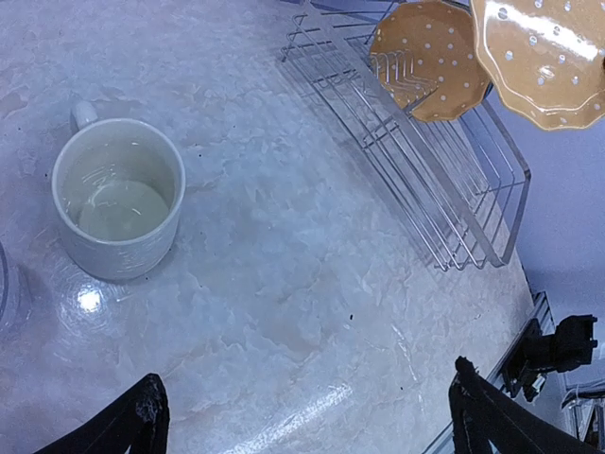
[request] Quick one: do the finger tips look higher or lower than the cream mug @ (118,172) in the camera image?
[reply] In the camera image, the finger tips appear lower than the cream mug @ (118,172).
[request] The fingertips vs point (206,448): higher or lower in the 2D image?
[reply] In the 2D image, the fingertips appear higher than point (206,448).
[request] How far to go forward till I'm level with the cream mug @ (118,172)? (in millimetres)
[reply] It's 183 millimetres.
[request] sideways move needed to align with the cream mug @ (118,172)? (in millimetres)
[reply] Looks like 156 millimetres left.
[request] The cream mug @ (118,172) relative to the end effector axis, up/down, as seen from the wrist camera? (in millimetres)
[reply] 19 millimetres up relative to the gripper axis.
